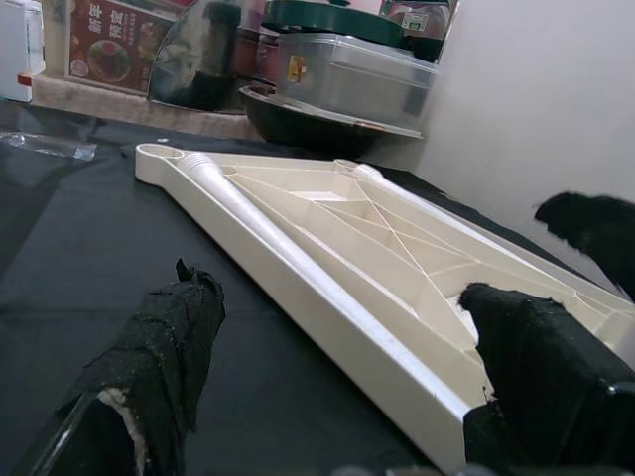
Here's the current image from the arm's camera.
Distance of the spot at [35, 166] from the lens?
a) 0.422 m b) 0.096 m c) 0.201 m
a
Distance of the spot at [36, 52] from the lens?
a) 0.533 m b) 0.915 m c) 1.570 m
b
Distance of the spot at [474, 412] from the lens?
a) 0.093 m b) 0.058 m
a
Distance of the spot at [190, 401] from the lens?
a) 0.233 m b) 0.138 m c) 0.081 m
c
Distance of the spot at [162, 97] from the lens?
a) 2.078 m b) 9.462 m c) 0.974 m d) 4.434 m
c
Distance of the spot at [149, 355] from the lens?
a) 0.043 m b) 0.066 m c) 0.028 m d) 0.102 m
b
